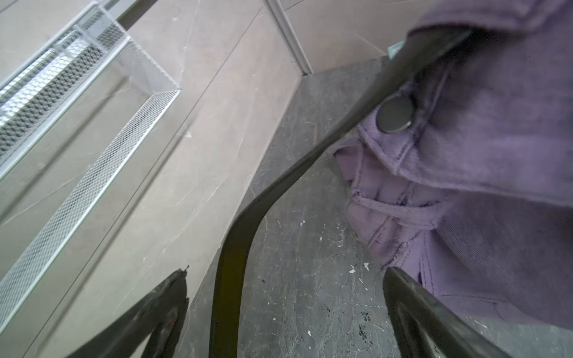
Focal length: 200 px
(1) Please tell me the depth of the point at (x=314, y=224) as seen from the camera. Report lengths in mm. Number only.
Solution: 401
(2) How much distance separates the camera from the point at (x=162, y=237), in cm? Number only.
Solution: 43.3
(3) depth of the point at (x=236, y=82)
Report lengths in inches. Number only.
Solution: 21.7
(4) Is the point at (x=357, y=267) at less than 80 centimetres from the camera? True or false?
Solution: true
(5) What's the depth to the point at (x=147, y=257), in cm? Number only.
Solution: 41.6
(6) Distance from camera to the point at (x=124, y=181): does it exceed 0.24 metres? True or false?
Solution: true
